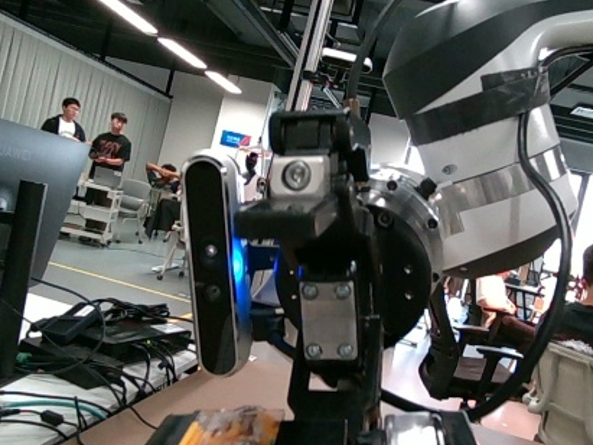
[request] How much farther into the scene does the surface at (471, 46) lie than the surface at (240, 268)? [metres]
[reply] By about 0.105 m.
[request] How much farther into the scene does the surface at (566, 230) lie than the surface at (358, 308)? [metres]
[reply] By about 0.094 m.
[request] How much farther into the scene does the surface at (46, 176) lie than the surface at (335, 327)? [metres]
[reply] By about 0.941 m.
